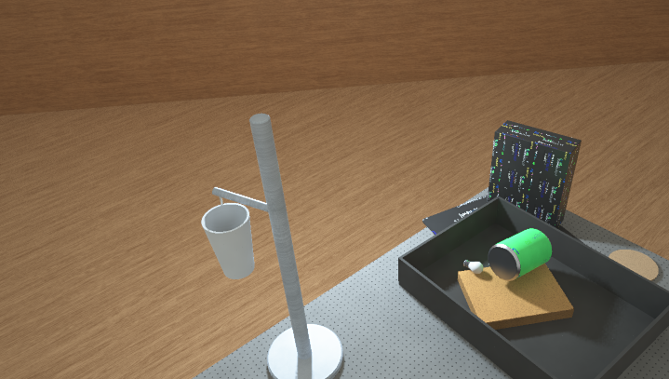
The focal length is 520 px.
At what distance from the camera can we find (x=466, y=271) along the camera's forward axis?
1.050 m

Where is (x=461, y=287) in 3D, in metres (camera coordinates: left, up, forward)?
(-0.256, -0.196, 1.039)

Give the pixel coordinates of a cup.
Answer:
(231, 242)

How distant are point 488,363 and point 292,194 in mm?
1700

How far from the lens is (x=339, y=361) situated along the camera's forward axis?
3.029 ft

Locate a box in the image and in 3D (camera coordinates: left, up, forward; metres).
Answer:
(515, 297), at (-0.344, -0.205, 0.984)

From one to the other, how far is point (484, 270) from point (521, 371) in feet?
0.788

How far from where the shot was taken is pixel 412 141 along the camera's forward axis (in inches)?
110.84

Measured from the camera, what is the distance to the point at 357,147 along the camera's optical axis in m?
2.808

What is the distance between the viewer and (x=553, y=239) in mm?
1074

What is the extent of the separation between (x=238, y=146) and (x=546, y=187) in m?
2.080

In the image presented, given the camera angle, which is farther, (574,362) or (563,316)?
(563,316)

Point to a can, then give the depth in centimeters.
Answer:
(519, 254), 95.9 centimeters

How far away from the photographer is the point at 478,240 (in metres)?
1.156

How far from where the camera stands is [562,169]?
105.8cm

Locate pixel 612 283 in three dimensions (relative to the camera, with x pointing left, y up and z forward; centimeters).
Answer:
(-53.7, -18.1, 99.3)

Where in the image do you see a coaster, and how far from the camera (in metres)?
[636, 263], 1.059 metres

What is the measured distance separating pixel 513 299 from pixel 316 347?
0.381 metres

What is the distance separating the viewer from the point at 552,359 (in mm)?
897

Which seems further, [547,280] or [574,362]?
[547,280]
